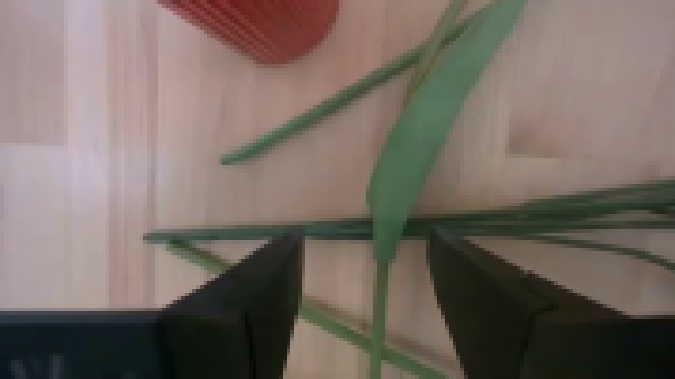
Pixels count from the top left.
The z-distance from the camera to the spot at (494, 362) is 7cm.
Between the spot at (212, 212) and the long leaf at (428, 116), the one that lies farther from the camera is the spot at (212, 212).
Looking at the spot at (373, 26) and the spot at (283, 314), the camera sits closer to the spot at (283, 314).
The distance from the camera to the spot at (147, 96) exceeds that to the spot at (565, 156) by 3cm.
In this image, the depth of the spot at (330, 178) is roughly 13cm.
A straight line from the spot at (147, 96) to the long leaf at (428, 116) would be 12cm long.
